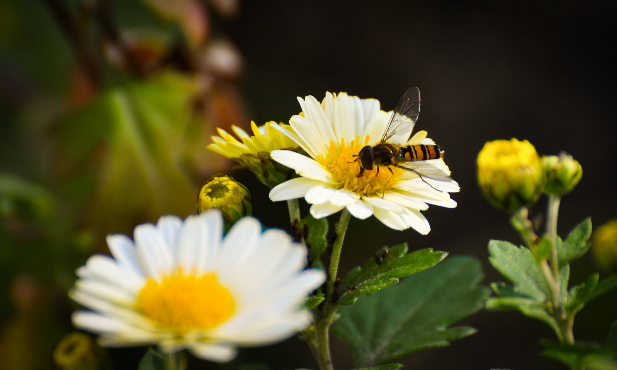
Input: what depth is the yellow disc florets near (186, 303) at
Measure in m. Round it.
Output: ~0.07m.
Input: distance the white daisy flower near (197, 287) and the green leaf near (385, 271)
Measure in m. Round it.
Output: ~0.03m.
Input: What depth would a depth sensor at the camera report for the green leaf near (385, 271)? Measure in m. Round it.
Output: ~0.09m.
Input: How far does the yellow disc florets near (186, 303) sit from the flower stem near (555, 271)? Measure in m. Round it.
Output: ~0.05m.
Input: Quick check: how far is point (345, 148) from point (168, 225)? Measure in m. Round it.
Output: ~0.03m.
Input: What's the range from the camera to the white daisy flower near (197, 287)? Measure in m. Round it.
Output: ~0.08m.
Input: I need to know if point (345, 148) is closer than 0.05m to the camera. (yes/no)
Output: No.
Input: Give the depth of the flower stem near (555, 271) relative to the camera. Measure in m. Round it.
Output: ~0.09m.
